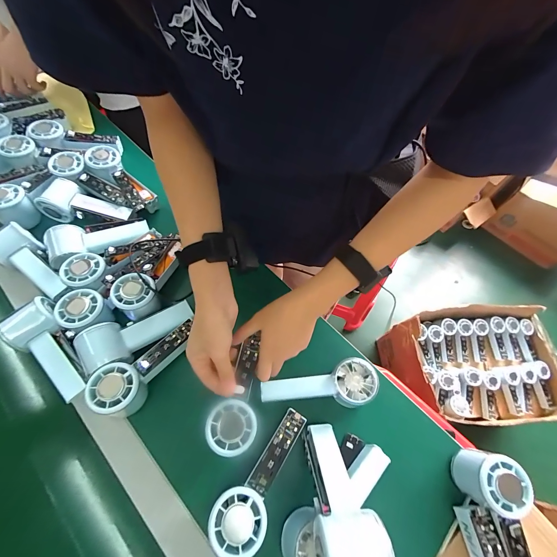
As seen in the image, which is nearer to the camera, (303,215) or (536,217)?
(303,215)

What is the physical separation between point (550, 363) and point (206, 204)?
4.008ft

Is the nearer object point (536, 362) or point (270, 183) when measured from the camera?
point (270, 183)

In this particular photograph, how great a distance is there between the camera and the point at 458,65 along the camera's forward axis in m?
0.18

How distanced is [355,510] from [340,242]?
0.32 meters

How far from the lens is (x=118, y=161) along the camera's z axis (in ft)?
1.67

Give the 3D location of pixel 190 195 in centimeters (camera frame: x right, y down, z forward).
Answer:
(-10.2, -9.7, 32.0)

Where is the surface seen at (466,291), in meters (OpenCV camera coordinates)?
(1.120, 0.079, 1.630)

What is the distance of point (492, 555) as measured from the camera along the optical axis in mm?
290

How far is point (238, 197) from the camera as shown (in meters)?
0.35

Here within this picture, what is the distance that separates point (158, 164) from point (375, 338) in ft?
3.57

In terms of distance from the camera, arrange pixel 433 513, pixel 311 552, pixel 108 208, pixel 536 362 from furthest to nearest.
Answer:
pixel 536 362
pixel 108 208
pixel 433 513
pixel 311 552

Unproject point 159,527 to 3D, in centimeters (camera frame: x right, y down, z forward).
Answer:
(-14.2, 29.6, 32.7)

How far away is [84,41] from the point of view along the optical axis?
24.8cm

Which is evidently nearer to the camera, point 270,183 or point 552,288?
point 270,183

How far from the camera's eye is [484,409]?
0.88 metres

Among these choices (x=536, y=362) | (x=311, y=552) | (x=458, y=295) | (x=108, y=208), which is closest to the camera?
(x=311, y=552)

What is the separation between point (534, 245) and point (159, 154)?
1.71 metres

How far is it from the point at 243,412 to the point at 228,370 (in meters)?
0.05

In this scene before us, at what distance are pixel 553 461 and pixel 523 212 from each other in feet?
3.55

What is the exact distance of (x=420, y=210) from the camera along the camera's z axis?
0.29 m

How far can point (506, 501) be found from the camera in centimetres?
29.6

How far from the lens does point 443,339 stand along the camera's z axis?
0.94 metres
